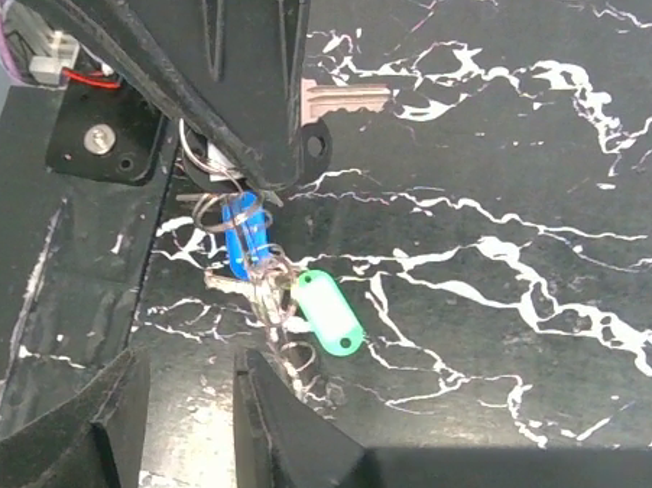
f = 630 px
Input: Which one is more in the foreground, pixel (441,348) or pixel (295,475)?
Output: pixel (295,475)
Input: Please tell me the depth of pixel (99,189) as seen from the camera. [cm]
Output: about 36.9 centimetres
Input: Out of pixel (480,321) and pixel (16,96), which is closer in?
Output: pixel (480,321)
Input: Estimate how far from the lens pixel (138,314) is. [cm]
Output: about 34.2 centimetres
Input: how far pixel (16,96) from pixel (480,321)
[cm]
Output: about 31.6 centimetres
